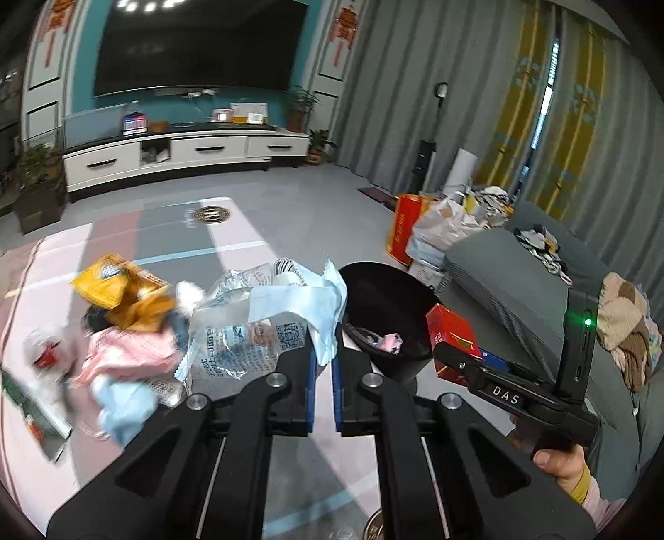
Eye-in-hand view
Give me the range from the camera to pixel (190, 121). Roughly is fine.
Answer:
161 centimeters
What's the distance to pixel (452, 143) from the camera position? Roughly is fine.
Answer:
167 centimeters
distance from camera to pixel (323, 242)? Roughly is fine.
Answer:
135 centimeters
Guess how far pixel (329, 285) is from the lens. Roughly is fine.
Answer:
12 centimeters
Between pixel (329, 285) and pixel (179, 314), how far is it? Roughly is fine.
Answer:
24 centimeters
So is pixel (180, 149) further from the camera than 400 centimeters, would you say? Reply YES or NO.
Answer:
NO
